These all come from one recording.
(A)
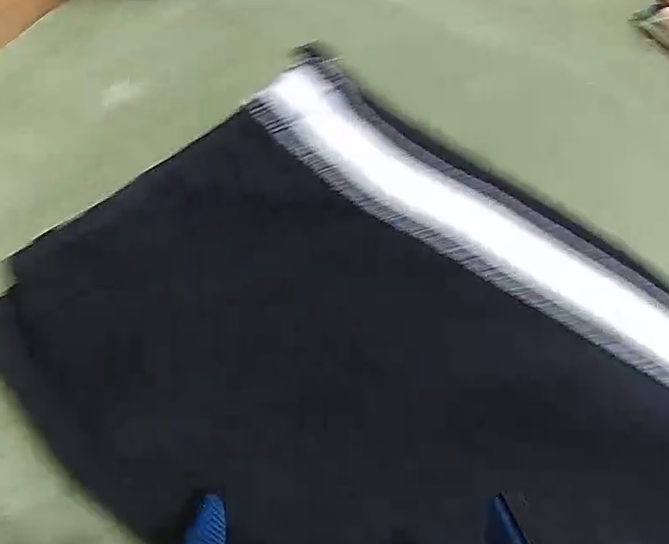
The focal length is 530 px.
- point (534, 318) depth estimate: 0.220 metres
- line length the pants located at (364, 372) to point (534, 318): 0.085 metres
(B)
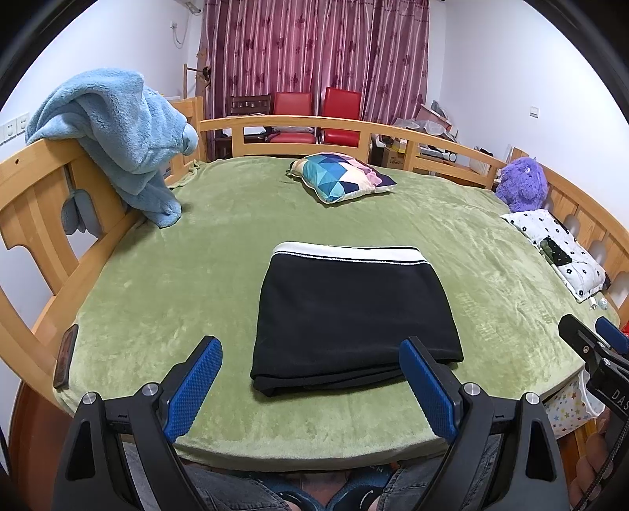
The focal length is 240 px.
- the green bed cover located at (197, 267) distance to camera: 0.508 metres
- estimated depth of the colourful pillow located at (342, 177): 0.790 metres
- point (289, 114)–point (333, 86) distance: 0.548 metres
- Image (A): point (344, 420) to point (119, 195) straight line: 0.126 metres
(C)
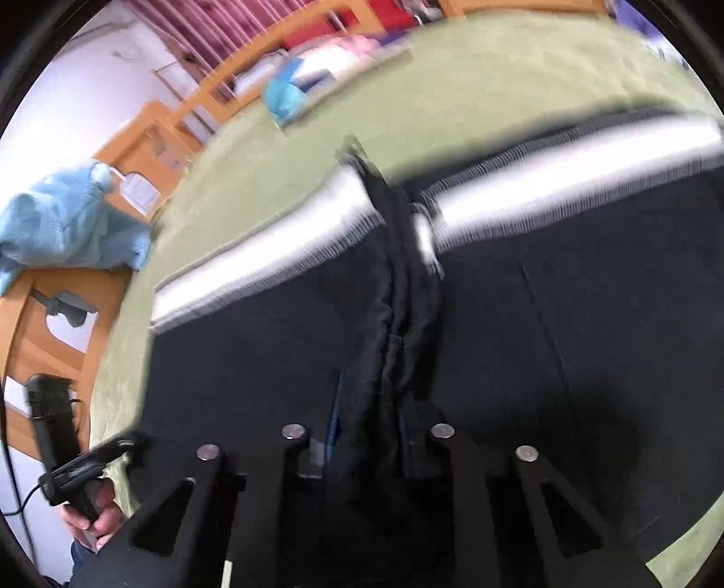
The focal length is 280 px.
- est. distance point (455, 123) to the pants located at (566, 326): 0.222 metres
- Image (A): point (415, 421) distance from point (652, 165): 0.345 metres
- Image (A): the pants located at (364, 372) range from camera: 0.185 metres
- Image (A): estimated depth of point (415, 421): 0.179 metres
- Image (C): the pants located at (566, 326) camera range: 0.102 metres
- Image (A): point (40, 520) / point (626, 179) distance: 0.408 metres
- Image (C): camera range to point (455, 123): 0.219 metres
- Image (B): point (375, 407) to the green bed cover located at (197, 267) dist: 0.456 metres
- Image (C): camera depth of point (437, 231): 0.154 metres
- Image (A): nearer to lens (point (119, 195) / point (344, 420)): point (344, 420)
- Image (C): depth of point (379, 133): 0.266 metres
